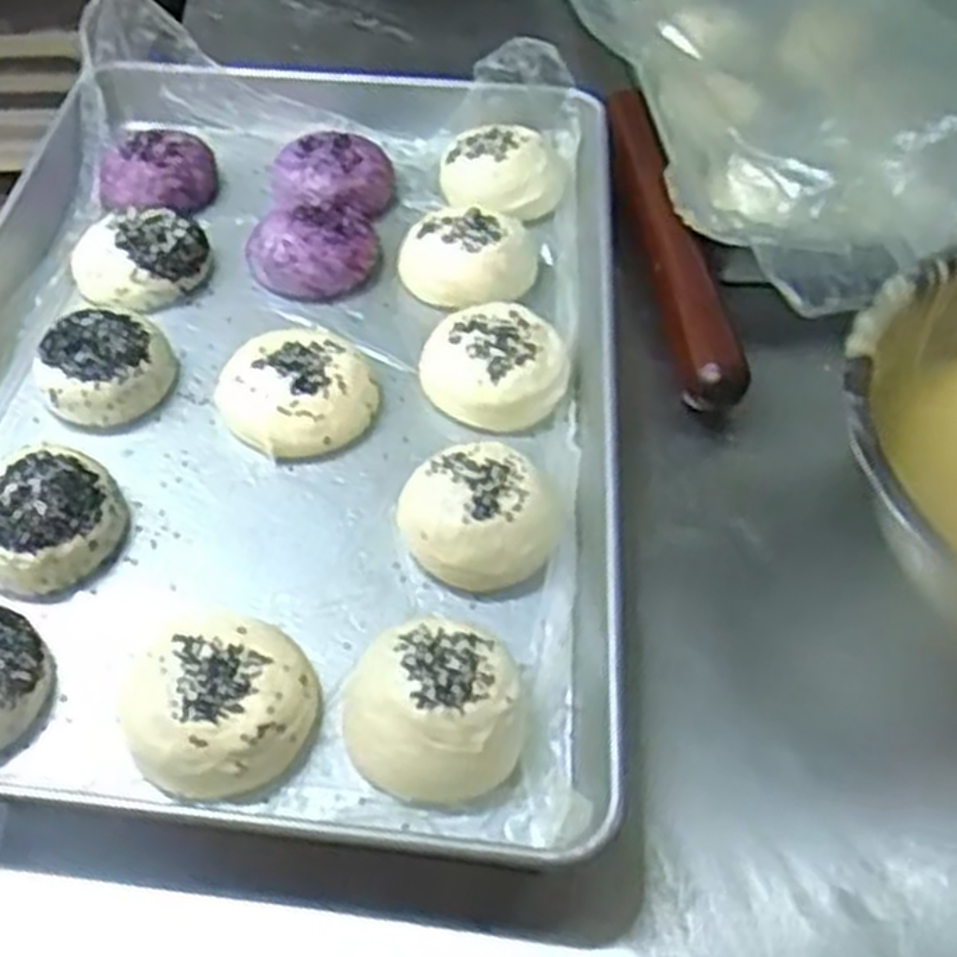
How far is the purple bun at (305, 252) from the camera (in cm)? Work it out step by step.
Endpoints: (245, 252), (382, 252)
Actual size ≈ 9.2 cm
Size in the image = 382 − 245 = 137 px
Focal length ≈ 1100 px
Depth = focal length × actual size ÷ size in the image = 1100 × 9.2 ÷ 137 = 73.9 cm
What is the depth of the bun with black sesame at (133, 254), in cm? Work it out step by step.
Endpoints: (70, 260), (213, 260)
Actual size ≈ 9.6 cm
Size in the image = 213 − 70 = 143 px
Depth = focal length × actual size ÷ size in the image = 1100 × 9.6 ÷ 143 = 73.8 cm
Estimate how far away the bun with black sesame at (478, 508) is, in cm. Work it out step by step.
Endpoints: (395, 514), (561, 514)
Actual size ≈ 8.9 cm
Size in the image = 561 − 395 = 166 px
Depth = focal length × actual size ÷ size in the image = 1100 × 8.9 ÷ 166 = 59.0 cm
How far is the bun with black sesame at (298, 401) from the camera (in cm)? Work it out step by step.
Endpoints: (214, 395), (380, 396)
Actual size ≈ 10.1 cm
Size in the image = √((380 − 214)² + (396 − 395)²) = 166 px
Depth = focal length × actual size ÷ size in the image = 1100 × 10.1 ÷ 166 = 66.9 cm
